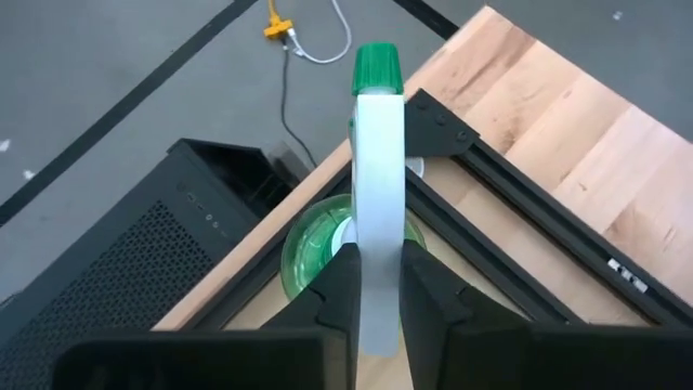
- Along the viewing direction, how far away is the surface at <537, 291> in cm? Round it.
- 24 centimeters
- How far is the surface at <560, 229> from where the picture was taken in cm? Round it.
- 25 centimeters
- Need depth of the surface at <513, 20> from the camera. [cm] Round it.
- 123 centimeters
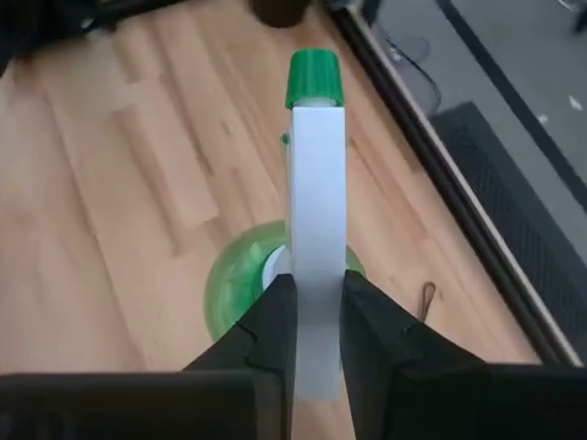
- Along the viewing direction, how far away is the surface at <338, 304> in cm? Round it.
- 10 centimeters
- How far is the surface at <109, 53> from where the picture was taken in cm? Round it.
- 50 centimeters
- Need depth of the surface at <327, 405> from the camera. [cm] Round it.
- 40 centimeters
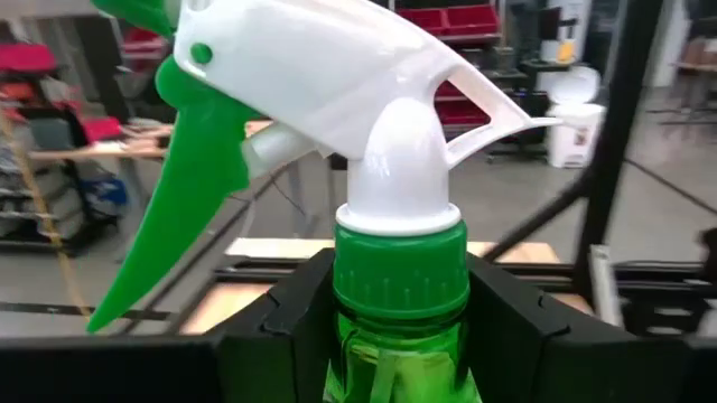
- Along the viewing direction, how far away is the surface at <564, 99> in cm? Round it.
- 356 centimeters
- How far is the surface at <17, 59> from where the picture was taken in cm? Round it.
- 224 centimeters
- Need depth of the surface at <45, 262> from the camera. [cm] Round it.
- 252 centimeters
